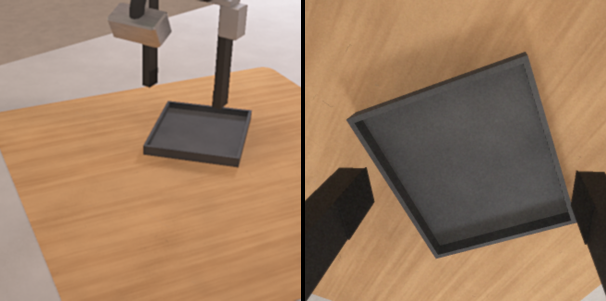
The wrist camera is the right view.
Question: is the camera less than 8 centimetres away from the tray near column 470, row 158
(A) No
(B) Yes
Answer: (A) No

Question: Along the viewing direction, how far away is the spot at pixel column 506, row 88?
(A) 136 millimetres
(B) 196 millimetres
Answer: (A) 136 millimetres

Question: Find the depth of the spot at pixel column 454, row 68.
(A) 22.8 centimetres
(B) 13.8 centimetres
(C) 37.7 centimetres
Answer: (B) 13.8 centimetres

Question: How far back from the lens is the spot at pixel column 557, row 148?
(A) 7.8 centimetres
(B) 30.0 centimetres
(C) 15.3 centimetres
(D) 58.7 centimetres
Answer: (C) 15.3 centimetres

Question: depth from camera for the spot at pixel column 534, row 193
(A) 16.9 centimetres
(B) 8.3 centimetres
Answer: (A) 16.9 centimetres

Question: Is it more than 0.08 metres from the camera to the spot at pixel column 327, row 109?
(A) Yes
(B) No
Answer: (A) Yes

